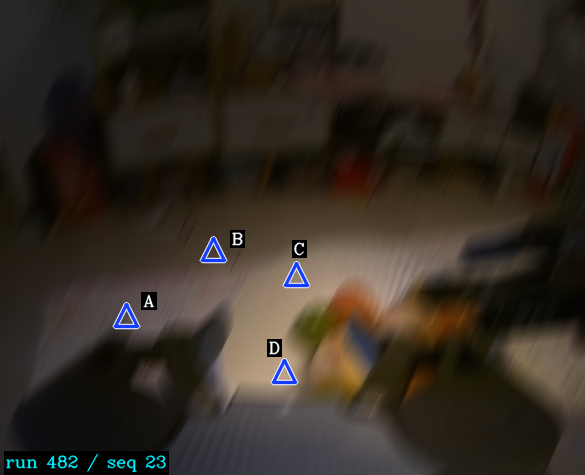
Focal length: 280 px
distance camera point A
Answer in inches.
Approx. 8.5 inches
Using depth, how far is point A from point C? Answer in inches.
Approx. 6.3 inches
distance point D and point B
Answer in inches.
Approx. 26.8 inches
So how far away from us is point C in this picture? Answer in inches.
Approx. 8.9 inches
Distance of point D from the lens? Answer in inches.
Approx. 6.7 inches
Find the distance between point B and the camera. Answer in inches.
Approx. 31.8 inches
